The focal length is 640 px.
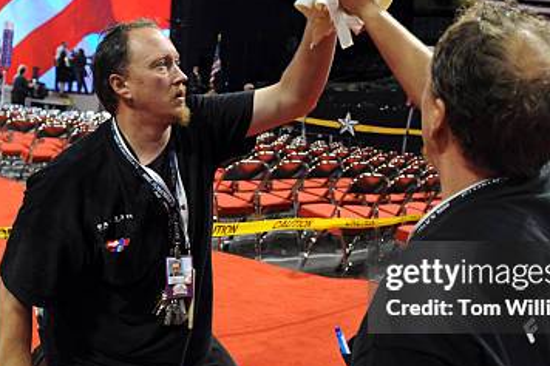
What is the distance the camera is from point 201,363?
93.6 inches

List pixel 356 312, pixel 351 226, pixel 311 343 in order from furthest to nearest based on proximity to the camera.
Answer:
1. pixel 351 226
2. pixel 356 312
3. pixel 311 343

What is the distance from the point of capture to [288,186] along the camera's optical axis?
7.44 m

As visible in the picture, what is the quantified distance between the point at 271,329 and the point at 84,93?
1471 cm

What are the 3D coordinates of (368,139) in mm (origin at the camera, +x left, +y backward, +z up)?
(-2360, -16160, 1090)

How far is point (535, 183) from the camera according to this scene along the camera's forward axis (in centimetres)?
95

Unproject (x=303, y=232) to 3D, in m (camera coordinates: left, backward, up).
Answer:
(-0.28, -6.35, -0.49)

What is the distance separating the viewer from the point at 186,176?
2.30 m

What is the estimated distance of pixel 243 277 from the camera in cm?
465

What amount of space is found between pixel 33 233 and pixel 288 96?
3.24 feet

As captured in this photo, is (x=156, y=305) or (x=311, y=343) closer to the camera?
(x=156, y=305)

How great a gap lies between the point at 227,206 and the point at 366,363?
200 inches

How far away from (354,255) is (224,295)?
114 inches

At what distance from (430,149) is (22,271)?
4.51 feet

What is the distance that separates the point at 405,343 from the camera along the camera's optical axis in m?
0.80

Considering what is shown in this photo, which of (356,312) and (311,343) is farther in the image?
(356,312)

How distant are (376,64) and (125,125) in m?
18.5

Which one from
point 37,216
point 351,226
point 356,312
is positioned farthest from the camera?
point 351,226

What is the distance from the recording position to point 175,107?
87.1 inches

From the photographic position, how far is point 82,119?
10.4 m

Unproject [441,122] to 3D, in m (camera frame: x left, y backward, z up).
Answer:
(-0.25, -0.97, 0.09)

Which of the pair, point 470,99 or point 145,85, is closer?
point 470,99

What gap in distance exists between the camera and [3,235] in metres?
3.43
